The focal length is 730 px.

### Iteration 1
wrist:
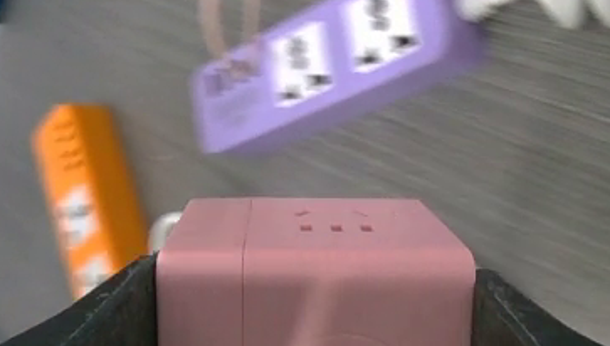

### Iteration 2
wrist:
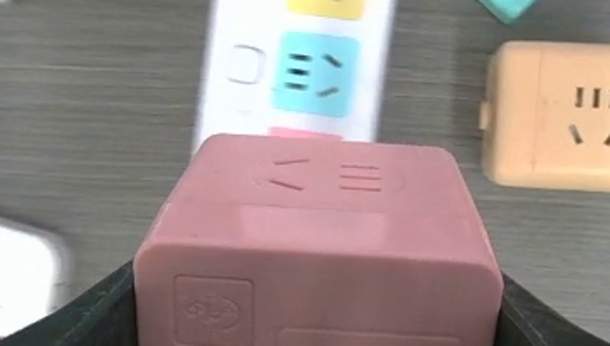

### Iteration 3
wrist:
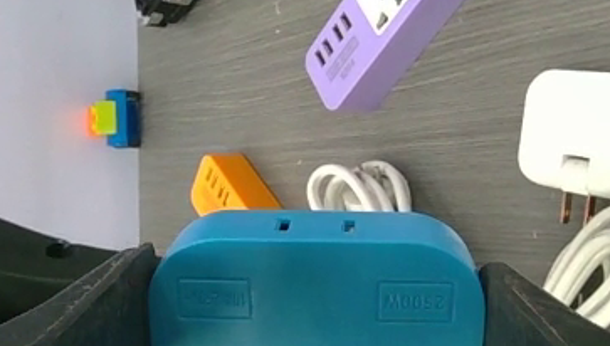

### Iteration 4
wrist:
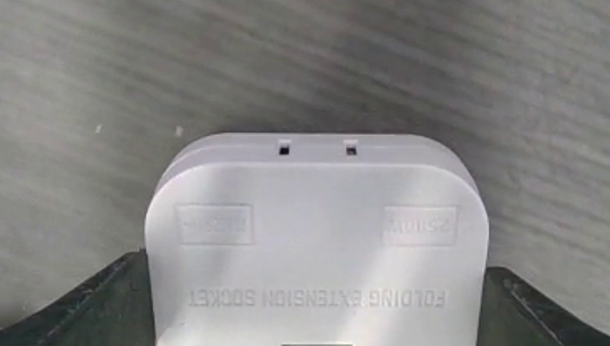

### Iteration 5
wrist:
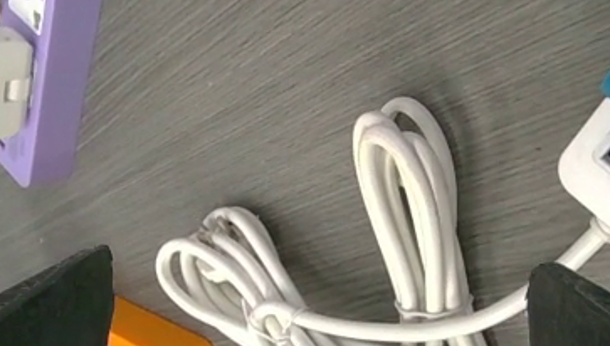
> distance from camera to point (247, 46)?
The depth is 34.8 cm.
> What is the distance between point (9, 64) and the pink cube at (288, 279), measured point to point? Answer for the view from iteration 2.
~30.7 cm
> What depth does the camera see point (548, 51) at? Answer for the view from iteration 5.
Somewhere near 25.1 cm.
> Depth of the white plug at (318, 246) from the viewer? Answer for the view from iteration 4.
Estimated at 13.5 cm.
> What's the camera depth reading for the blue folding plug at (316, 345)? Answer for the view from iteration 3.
13.7 cm, roughly.
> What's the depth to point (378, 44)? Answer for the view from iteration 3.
41.9 cm, roughly.
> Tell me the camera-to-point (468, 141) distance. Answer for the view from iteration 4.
The depth is 15.3 cm.
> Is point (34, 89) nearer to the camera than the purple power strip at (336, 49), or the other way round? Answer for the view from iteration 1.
The purple power strip at (336, 49), it seems.
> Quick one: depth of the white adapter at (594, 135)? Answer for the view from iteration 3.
Estimated at 32.6 cm.
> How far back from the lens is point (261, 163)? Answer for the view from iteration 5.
Point (261, 163) sits about 36.3 cm away.
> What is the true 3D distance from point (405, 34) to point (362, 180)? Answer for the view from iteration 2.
Roughly 21.6 cm.
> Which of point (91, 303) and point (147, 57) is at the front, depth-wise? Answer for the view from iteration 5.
I'd say point (91, 303).
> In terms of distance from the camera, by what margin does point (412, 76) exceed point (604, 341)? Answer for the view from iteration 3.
Point (412, 76) is 34.1 cm farther back.
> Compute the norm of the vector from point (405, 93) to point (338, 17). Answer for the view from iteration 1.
My estimate is 4.6 cm.
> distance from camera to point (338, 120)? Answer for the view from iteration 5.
Maybe 32.2 cm.
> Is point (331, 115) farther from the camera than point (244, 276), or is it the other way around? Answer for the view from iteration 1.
Point (331, 115) sits farther back.
